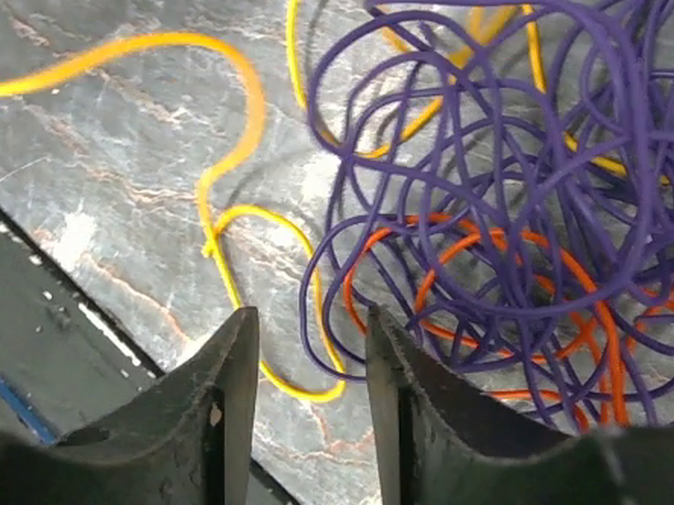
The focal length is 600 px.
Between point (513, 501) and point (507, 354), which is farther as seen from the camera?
point (507, 354)

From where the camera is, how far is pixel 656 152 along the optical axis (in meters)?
0.131

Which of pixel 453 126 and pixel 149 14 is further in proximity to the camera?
pixel 149 14

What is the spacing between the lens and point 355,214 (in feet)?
0.546

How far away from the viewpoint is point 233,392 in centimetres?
10.1

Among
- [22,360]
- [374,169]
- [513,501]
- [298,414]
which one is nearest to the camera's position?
[513,501]

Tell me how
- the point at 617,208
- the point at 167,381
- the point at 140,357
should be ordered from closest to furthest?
the point at 167,381 < the point at 617,208 < the point at 140,357

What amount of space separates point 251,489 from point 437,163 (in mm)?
126

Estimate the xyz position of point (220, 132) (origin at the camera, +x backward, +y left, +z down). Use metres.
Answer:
(-0.177, 0.035, -0.036)

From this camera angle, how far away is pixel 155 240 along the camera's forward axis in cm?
19.4

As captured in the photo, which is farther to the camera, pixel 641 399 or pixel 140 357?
pixel 140 357

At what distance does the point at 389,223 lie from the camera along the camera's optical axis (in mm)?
159

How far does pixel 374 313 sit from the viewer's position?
0.478 ft

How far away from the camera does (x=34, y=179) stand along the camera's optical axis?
20.9cm

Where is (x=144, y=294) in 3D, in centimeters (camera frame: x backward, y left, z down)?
(-20.1, 6.6, 1.5)

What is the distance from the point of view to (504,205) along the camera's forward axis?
0.481 ft

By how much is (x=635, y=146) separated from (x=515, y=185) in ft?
0.100

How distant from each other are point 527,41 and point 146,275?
5.37 inches

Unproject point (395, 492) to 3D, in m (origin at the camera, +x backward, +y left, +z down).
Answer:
(-0.098, -0.010, 0.040)

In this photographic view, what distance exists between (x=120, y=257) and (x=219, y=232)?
4.2 cm

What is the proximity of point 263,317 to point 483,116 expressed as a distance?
88 mm

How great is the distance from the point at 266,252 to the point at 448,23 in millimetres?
84

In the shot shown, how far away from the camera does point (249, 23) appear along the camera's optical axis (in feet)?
0.547
